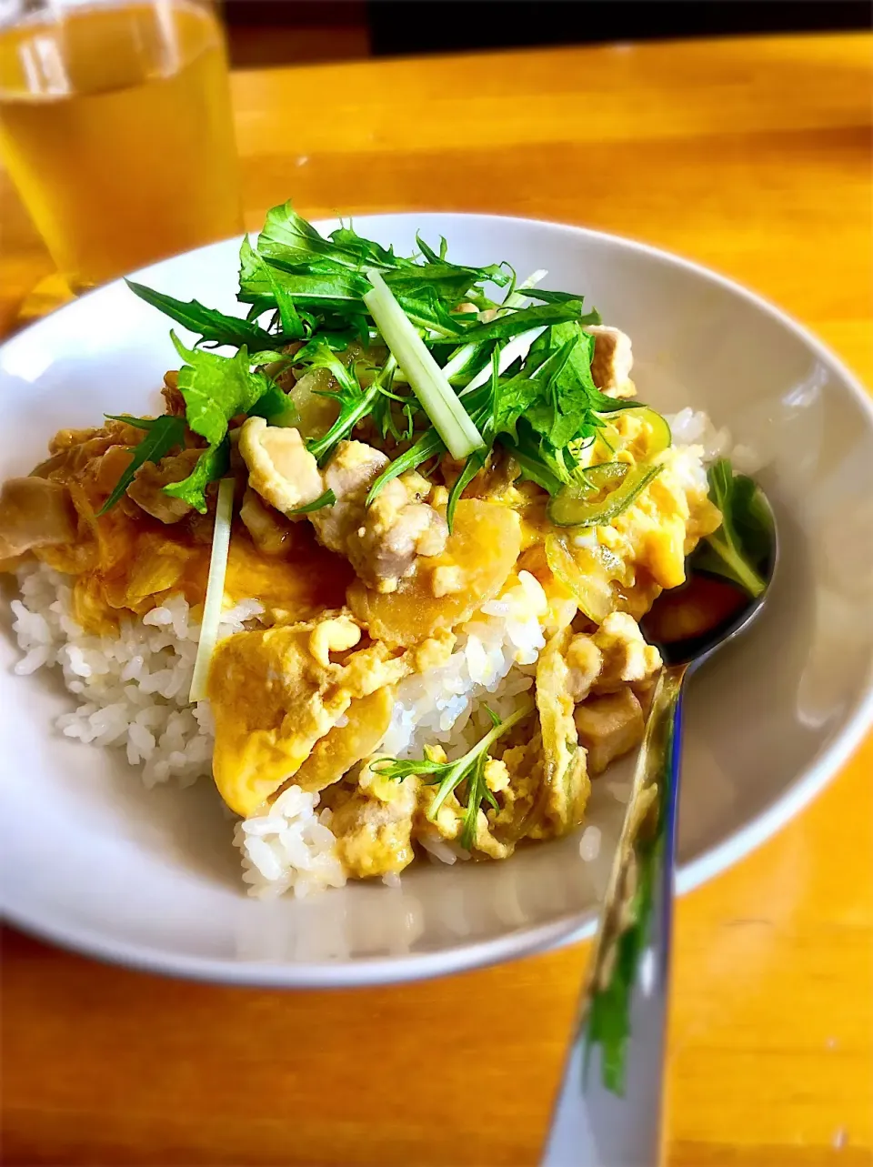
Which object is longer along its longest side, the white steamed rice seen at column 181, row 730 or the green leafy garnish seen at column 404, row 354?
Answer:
white steamed rice
